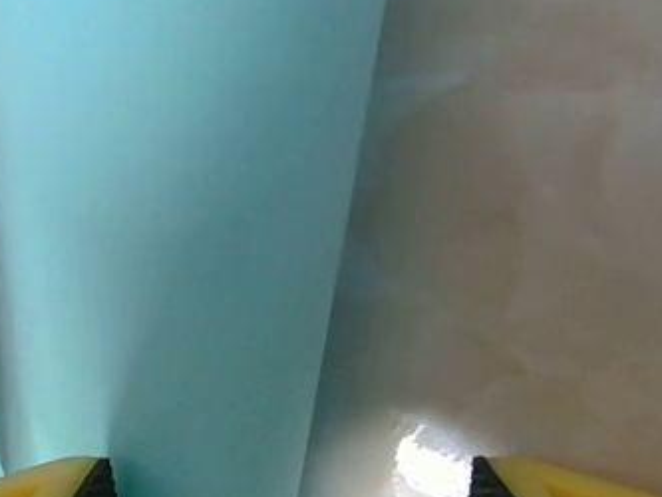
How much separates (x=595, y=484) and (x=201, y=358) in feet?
0.145

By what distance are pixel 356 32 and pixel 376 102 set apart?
1.5 centimetres

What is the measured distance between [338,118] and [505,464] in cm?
4.3

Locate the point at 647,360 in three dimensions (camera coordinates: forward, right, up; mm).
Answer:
(87, 34, -12)

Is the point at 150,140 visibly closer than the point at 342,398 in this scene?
Yes

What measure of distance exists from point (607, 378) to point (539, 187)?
23 millimetres

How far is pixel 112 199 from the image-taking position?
0.284 feet

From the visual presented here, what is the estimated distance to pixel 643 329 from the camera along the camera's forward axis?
0.087 metres

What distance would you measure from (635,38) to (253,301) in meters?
0.049

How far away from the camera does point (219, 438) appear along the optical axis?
0.313ft

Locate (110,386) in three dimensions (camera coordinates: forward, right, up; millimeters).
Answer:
(95, -27, -17)

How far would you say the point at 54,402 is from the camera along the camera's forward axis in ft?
0.340

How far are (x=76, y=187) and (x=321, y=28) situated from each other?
3.4 cm

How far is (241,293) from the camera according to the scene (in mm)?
88

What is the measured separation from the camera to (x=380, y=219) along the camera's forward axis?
0.101 meters

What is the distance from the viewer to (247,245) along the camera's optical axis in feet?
0.282

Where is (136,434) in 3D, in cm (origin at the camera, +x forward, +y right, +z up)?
(9.5, -2.4, -2.3)

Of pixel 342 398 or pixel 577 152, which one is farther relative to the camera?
pixel 342 398

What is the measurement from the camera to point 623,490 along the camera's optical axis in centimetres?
8.2

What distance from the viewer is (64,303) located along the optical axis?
96 millimetres
